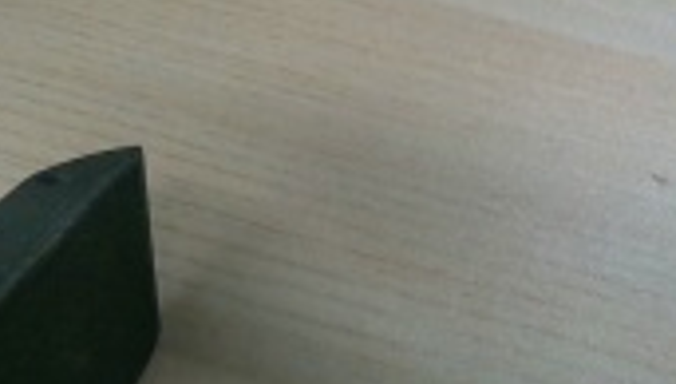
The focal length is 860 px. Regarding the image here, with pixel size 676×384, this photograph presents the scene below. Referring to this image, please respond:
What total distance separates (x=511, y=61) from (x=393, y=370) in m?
0.05

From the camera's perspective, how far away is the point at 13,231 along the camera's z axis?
2.92 inches

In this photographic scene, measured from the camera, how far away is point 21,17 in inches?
5.19

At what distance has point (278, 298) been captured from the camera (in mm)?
110

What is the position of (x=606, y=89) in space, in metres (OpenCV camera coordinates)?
(0.039, -0.015, 0.119)

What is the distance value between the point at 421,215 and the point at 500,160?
0.044 ft

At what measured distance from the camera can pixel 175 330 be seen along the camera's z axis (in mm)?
110

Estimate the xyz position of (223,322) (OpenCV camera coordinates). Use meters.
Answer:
(-0.014, 0.016, 0.110)

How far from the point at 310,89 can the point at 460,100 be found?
0.84 inches

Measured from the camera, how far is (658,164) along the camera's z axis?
0.11 metres

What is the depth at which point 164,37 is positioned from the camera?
0.13 metres

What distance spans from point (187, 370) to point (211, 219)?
0.02 meters

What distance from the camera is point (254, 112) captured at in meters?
0.12

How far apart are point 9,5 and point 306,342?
0.228 feet

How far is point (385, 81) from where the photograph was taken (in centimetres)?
12.2

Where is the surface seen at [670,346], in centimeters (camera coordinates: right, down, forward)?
(4.1, 1.9, 10.3)

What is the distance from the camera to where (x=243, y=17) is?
12.9cm
